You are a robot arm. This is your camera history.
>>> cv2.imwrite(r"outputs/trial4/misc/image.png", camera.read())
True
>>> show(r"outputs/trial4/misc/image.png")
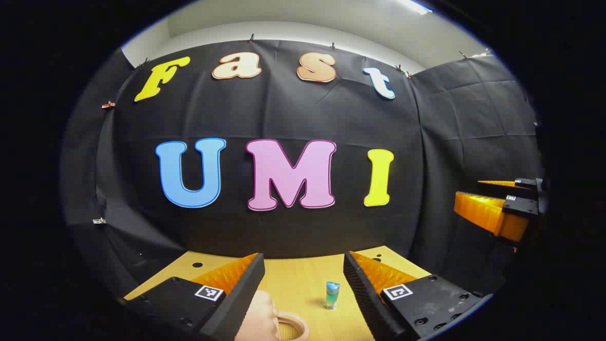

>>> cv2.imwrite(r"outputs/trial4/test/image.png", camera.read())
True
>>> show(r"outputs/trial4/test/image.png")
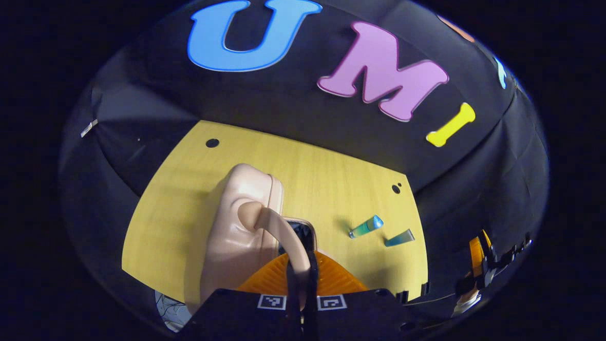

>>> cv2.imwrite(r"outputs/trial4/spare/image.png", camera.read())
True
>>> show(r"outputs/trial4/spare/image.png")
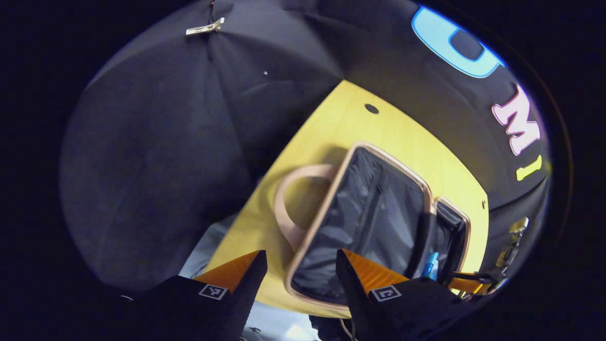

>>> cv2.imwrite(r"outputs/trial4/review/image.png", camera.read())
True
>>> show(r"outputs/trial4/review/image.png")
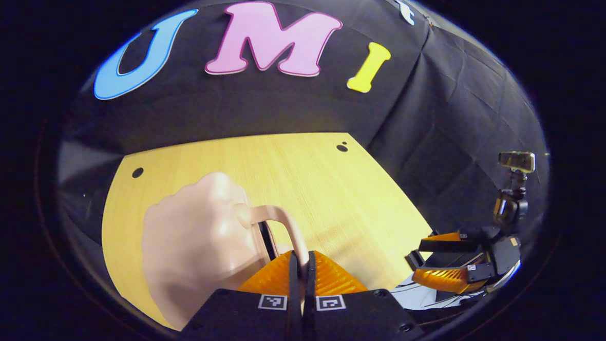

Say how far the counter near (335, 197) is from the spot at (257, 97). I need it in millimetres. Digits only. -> 490
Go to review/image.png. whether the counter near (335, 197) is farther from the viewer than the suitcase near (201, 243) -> yes
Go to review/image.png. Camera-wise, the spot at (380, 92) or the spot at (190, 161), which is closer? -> spot at (190, 161)
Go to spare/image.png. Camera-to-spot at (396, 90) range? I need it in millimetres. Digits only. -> 475
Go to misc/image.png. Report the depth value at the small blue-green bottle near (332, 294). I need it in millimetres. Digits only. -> 320
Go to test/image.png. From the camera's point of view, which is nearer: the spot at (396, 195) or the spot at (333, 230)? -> spot at (333, 230)
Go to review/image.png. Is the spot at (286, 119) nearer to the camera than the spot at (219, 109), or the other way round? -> spot at (219, 109)
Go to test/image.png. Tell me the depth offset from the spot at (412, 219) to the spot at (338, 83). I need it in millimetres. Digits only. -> -230
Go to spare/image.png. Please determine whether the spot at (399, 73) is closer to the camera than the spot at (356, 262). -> no
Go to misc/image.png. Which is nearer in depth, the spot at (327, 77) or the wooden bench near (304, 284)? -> wooden bench near (304, 284)
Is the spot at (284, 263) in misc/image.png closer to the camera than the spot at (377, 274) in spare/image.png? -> no
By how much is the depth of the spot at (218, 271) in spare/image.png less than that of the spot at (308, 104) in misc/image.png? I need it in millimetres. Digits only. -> 593
